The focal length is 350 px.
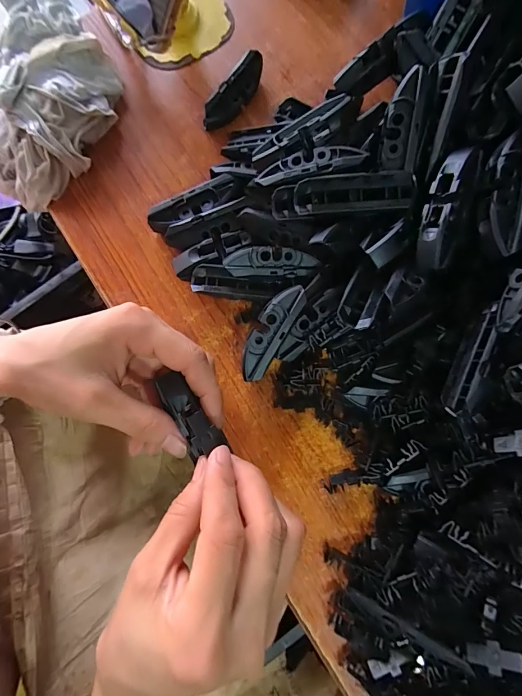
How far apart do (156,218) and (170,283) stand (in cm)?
4.8

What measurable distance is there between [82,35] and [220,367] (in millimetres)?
283

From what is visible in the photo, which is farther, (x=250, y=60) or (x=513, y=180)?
(x=250, y=60)

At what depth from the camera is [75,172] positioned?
0.28 meters

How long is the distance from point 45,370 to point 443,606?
0.25 meters

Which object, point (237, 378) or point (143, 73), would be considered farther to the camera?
point (143, 73)

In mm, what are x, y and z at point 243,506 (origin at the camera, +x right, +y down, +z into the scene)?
(-8, 72, 162)

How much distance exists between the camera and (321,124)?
230mm

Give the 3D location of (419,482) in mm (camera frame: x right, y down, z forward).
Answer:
(99, 84, 221)

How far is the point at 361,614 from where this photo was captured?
0.21 meters

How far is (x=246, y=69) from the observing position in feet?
0.93

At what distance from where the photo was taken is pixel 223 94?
27.9 centimetres

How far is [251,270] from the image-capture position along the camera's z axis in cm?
24.3

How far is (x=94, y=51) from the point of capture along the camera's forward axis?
283 mm

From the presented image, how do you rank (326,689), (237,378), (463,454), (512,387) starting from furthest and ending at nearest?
1. (326,689)
2. (237,378)
3. (463,454)
4. (512,387)

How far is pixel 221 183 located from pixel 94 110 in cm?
11.9

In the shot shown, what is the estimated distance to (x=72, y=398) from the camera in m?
0.17

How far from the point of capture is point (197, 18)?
311 millimetres

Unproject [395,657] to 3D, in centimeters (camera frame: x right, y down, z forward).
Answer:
(8.0, 18.3, 20.9)

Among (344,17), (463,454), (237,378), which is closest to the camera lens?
(463,454)

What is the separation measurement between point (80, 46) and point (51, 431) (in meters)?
0.39

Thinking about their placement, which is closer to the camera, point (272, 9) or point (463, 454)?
point (463, 454)

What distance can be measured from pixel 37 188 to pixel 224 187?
0.15 meters
